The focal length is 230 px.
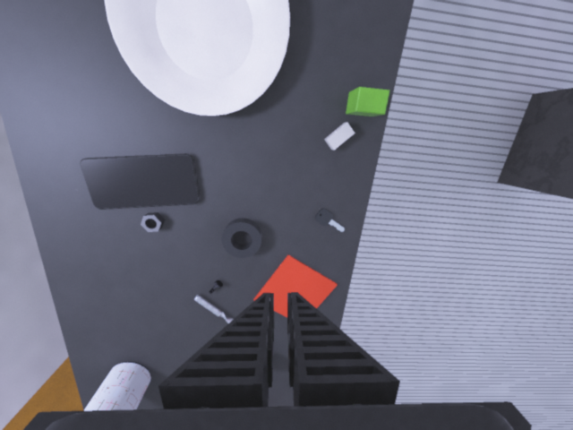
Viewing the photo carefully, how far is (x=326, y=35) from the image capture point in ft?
0.940

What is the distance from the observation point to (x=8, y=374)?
0.515m

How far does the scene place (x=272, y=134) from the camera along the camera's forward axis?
1.054ft

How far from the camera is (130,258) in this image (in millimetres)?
370

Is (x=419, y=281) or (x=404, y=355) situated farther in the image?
(x=404, y=355)

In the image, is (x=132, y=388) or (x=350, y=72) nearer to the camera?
(x=350, y=72)

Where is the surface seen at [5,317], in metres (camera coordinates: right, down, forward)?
(-0.609, 0.223, 0.501)

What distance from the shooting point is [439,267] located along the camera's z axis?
5.085 ft

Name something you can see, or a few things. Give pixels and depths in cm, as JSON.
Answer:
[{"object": "plate", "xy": [202, 48], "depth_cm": 28.0}, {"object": "bolt", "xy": [216, 286], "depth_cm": 38.1}, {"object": "block", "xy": [339, 135], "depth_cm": 31.3}, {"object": "phone", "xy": [141, 181], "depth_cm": 32.3}, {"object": "tile", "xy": [296, 281], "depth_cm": 40.0}, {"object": "key", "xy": [327, 219], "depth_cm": 36.5}]

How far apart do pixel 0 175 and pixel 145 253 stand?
0.400 meters

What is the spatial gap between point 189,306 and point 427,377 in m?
2.335

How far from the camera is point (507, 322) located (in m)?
1.757

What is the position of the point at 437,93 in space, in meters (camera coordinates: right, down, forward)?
(0.778, -0.625, 1.188)

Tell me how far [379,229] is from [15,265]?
1.490m

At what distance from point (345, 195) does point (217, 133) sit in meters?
0.207

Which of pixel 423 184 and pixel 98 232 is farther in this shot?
pixel 423 184

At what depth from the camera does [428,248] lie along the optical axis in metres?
1.495

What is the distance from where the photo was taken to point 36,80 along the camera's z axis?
0.283 meters
